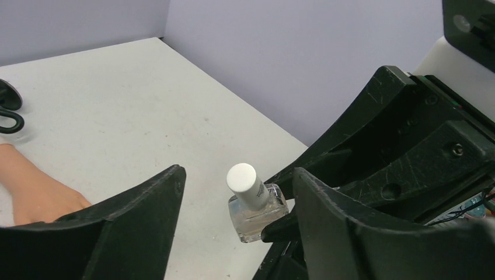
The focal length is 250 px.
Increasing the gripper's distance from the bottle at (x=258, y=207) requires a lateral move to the left.
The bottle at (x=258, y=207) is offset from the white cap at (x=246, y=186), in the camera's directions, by 0.007 m right, 0.015 m down and 0.019 m forward.
